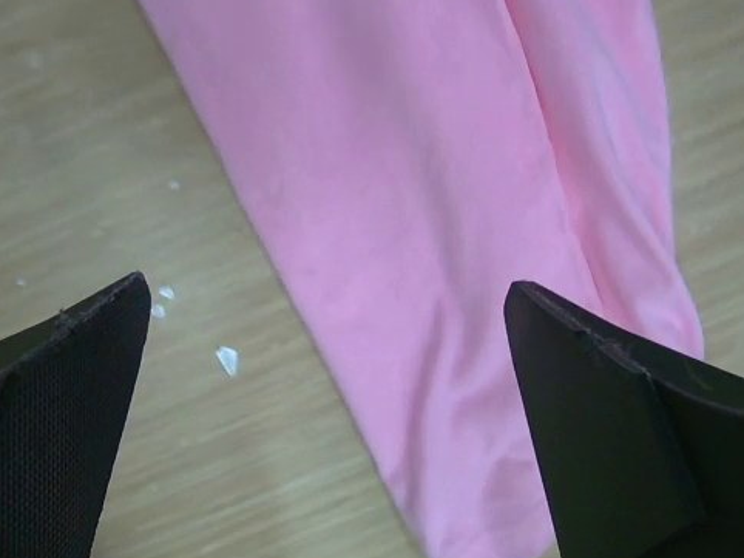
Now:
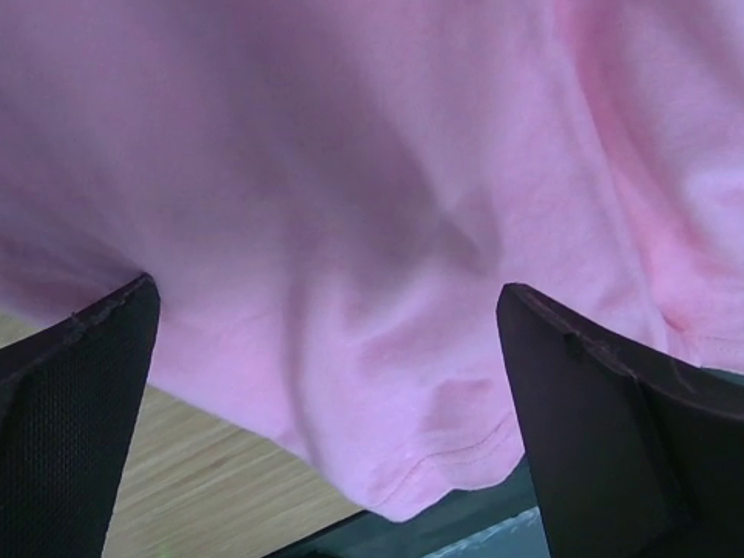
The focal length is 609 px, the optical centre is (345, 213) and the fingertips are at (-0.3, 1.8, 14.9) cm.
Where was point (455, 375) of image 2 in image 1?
[511, 451]
